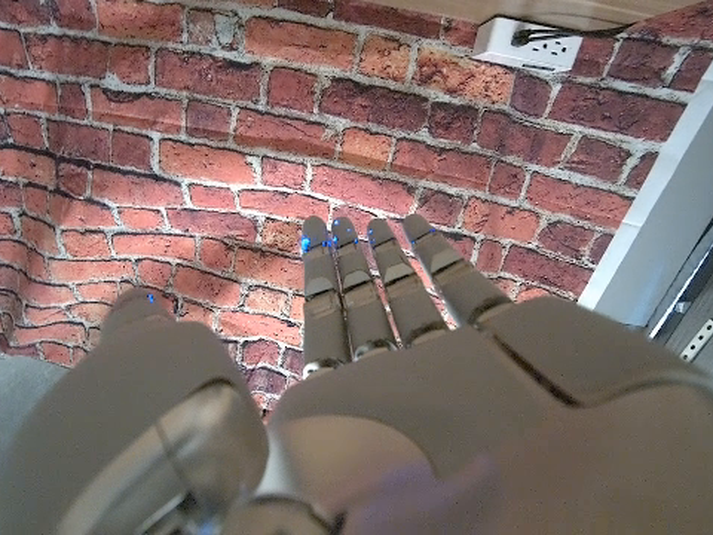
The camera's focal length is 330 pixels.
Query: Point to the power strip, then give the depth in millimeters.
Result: <523, 42>, 526 millimeters
